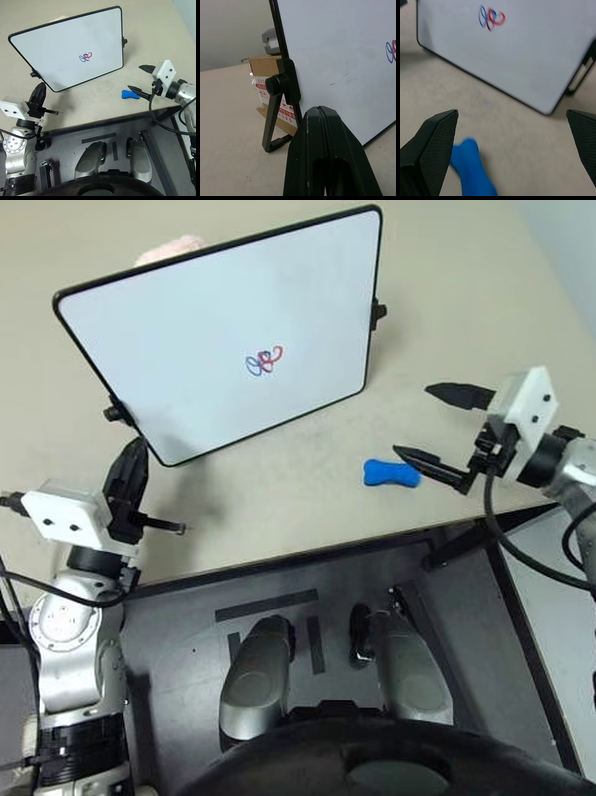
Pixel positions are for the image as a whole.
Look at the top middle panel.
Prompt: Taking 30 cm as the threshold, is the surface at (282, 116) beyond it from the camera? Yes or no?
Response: No

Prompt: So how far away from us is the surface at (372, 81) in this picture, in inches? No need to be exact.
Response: Around 7 in

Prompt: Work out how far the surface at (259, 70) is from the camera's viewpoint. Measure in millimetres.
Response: Around 220 mm

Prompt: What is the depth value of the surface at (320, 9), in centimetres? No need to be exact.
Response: Around 13 cm

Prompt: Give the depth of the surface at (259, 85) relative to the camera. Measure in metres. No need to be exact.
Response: Around 0.24 m

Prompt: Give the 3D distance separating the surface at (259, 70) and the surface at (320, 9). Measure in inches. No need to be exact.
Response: Around 5 in

